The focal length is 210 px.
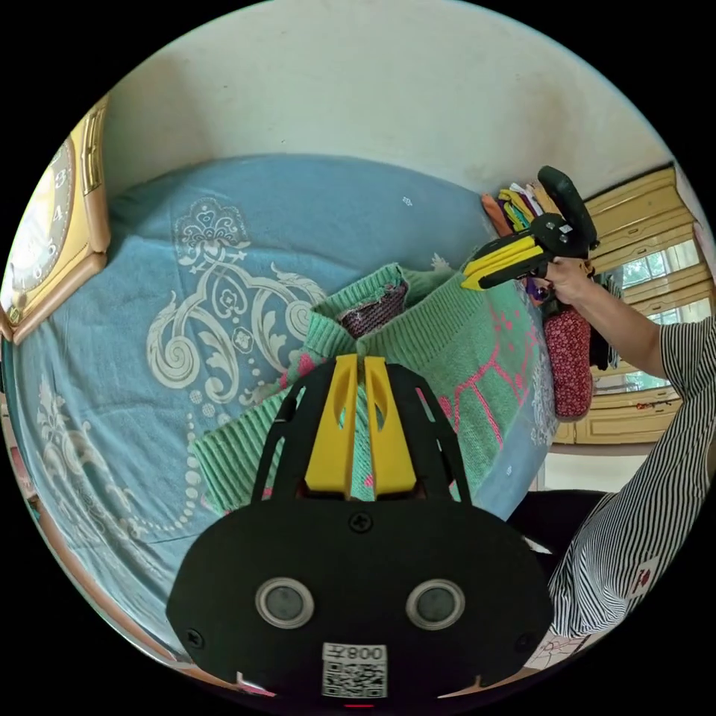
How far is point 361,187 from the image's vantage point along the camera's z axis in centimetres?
42.5

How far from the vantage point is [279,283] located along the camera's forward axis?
0.33 m

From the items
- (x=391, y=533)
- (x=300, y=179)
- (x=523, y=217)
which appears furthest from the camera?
(x=523, y=217)

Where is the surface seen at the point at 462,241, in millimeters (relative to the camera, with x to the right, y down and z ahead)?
(335, -406, 572)

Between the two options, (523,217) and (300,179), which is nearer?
(300,179)

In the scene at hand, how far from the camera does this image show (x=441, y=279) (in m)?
0.43

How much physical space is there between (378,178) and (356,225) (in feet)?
0.76

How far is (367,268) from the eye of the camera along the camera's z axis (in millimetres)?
404

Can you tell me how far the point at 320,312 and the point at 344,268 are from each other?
0.11 m

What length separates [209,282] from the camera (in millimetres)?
282

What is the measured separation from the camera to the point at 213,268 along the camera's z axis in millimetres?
285

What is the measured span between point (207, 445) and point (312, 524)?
24.2cm

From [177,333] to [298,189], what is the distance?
0.39 metres

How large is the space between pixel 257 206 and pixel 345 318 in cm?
30.0

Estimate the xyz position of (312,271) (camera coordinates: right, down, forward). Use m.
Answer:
(-0.089, -0.172, 0.358)

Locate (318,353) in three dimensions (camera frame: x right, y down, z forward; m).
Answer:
(-0.065, -0.018, 0.317)

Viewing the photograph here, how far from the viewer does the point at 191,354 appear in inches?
10.39

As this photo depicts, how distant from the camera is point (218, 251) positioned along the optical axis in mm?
285

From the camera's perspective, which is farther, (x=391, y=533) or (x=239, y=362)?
(x=239, y=362)

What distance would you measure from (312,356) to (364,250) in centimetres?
25.9

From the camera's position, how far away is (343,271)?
382mm

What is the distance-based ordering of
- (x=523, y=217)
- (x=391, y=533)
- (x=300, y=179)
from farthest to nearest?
(x=523, y=217) → (x=300, y=179) → (x=391, y=533)
